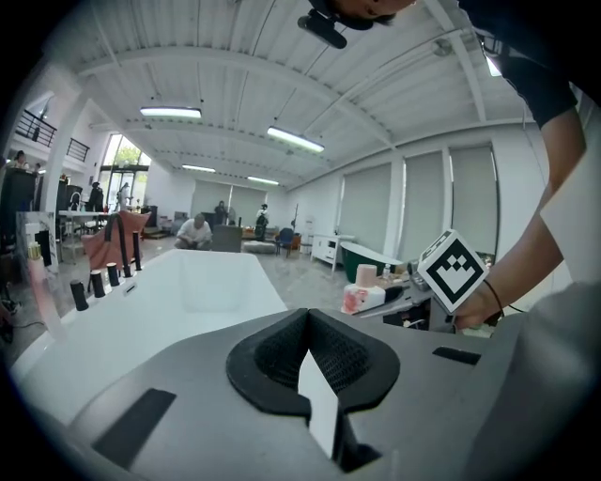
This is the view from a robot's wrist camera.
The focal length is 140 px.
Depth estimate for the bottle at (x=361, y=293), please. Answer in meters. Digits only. 0.20
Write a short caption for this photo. Gripper's view beside a white tub in a bright hall
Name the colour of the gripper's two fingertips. Black
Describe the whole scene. A wide fisheye view shows a large, bright room with a white arched ceiling and strip lights. A gripper with dark fingers is in the foreground beside a white tub-like basin, and a person's arm reaches in from the right near a cube with a black-and-white marker. Several people and pieces of furniture are visible in the background.
